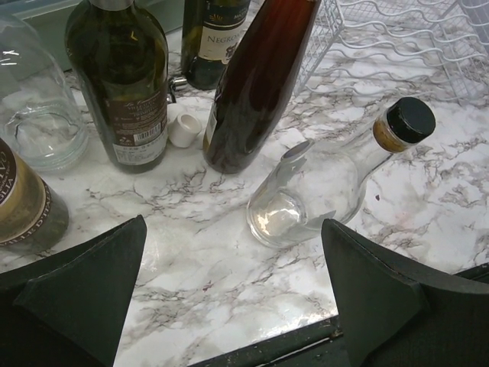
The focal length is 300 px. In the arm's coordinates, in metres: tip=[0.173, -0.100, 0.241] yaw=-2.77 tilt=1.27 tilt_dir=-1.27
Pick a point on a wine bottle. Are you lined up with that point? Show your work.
Wine bottle: pixel (255, 87)
Where the gripper would land if it went straight down: (193, 273)
Gap right in the picture: about 0.028 m
Gap up in the picture: about 0.138 m
Picture right, in the arm's axes = (cos(yaw), sin(yaw)) = (cos(-2.77), sin(-2.77)) = (-0.932, -0.363)
Picture up, in the arm's axes = (-sin(yaw), cos(yaw)) = (0.363, -0.932)
Move = gap right * picture right + gap up * picture up = 0.028 * (-0.932, -0.363) + 0.138 * (0.363, -0.932) = (0.024, -0.139) m
Target = tip + move = (0.173, -0.100) + (0.024, -0.139) = (0.197, -0.239) m
Distance to move = sqrt(0.024^2 + (-0.139)^2) = 0.141 m
Lined up (within 0.02 m)? 0.141 >= 0.02, so no
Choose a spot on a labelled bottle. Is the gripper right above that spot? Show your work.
Labelled bottle: pixel (318, 180)
Where the gripper would land if it went straight down: (193, 273)
Gap right in the picture: about 0.090 m
Gap up in the picture: about 0.067 m
Picture right, in the arm's axes = (cos(yaw), sin(yaw)) = (cos(-2.77), sin(-2.77)) = (-0.932, -0.363)
Picture up, in the arm's axes = (-sin(yaw), cos(yaw)) = (0.363, -0.932)
Move = gap right * picture right + gap up * picture up = 0.090 * (-0.932, -0.363) + 0.067 * (0.363, -0.932) = (-0.060, -0.095) m
Target = tip + move = (0.173, -0.100) + (-0.060, -0.095) = (0.113, -0.195) m
Distance to move = sqrt((-0.060)^2 + (-0.095)^2) = 0.112 m
Lined up (within 0.02 m)? 0.112 >= 0.02, so no
